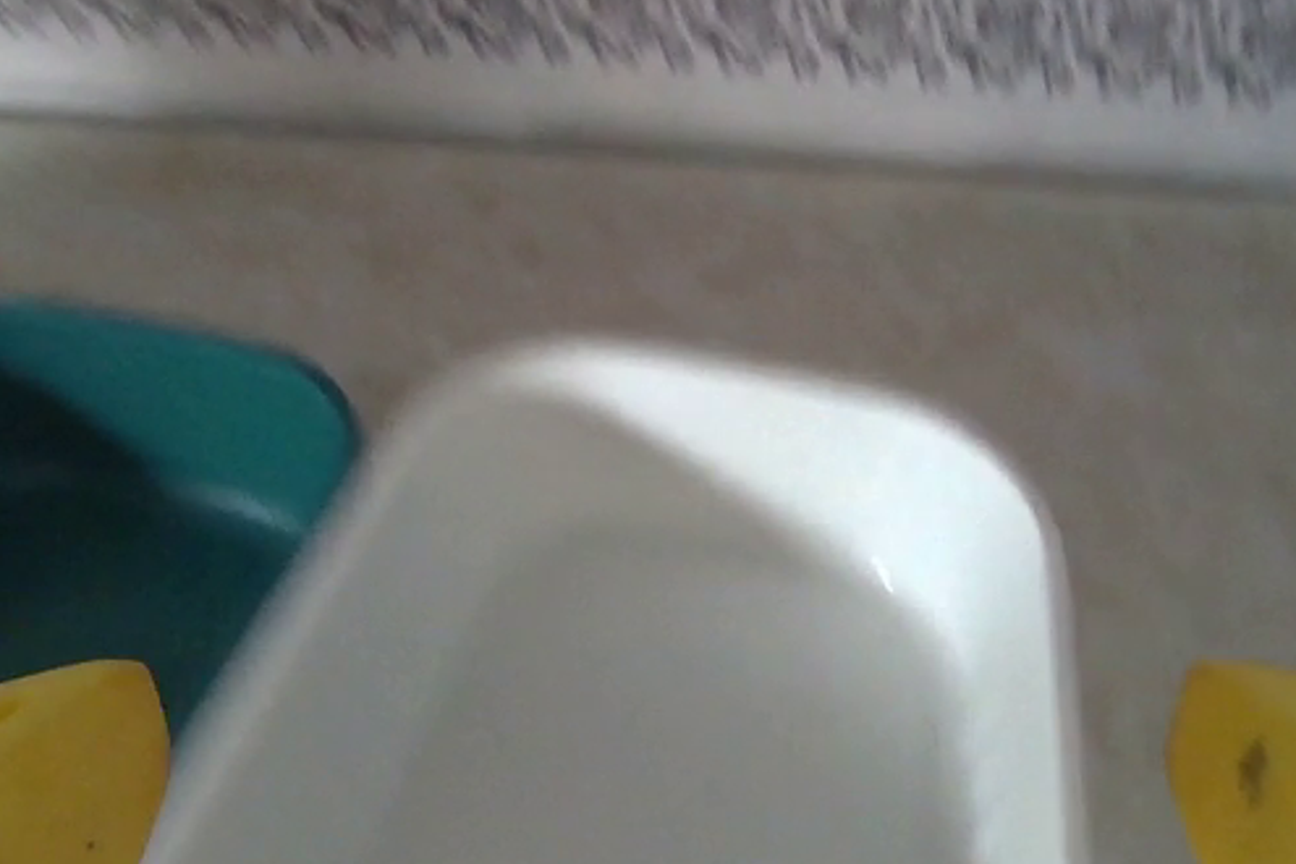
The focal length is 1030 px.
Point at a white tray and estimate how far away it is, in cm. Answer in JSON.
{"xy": [666, 648], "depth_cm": 28.6}
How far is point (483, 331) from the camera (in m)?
0.395
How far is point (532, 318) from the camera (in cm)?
40.2
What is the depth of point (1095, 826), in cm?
25.3
